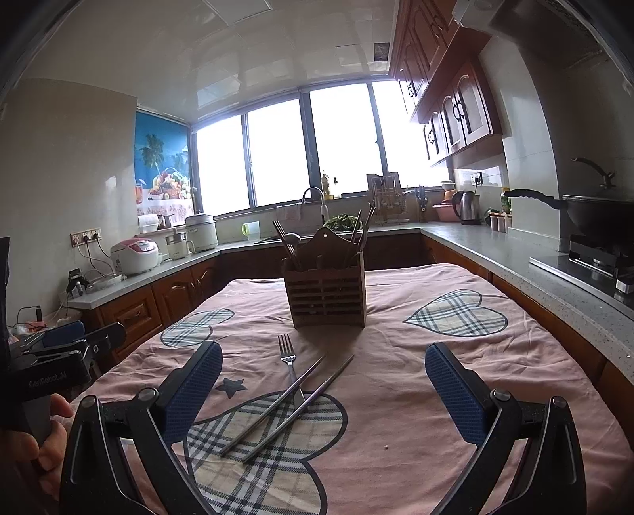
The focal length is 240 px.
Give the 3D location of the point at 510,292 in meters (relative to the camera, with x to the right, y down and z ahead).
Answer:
(0.439, 0.048, 0.442)

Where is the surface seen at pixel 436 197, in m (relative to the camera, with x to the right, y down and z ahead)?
(0.945, -0.615, 1.809)

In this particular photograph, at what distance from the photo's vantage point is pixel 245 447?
0.658 ft

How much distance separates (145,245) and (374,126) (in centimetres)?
215.2

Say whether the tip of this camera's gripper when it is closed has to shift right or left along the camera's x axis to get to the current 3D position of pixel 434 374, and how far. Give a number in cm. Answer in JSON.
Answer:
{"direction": "right", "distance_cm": 5.0}

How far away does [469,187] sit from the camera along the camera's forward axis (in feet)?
5.388

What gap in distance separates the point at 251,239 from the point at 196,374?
6.687 ft

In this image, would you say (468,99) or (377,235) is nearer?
(468,99)

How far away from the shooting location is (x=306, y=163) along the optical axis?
220.6 cm

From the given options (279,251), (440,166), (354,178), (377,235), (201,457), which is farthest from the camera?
(354,178)

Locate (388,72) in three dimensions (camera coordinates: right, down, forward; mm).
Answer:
(637, -1905, 1690)

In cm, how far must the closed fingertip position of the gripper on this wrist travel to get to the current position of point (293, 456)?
16.1

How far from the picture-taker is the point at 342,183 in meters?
2.181

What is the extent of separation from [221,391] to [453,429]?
11.54 inches

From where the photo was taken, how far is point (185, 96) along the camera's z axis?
1579 mm

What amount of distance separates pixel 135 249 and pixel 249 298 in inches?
39.41

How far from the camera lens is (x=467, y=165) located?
1.595m

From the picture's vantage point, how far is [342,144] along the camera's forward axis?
210.2cm

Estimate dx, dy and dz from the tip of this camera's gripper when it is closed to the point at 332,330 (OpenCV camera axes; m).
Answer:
(0.017, 0.073, 0.316)

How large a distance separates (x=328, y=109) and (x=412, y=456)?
8.443ft

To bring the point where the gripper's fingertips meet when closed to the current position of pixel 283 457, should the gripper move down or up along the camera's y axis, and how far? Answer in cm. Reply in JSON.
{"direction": "down", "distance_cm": 14.8}

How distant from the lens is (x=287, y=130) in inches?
84.42

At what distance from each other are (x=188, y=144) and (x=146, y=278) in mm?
1994

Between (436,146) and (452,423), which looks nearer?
(452,423)

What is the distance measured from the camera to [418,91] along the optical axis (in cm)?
123.9

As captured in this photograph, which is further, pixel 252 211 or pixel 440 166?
pixel 252 211

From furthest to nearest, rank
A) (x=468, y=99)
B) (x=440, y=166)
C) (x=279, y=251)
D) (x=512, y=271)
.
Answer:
1. (x=440, y=166)
2. (x=279, y=251)
3. (x=468, y=99)
4. (x=512, y=271)
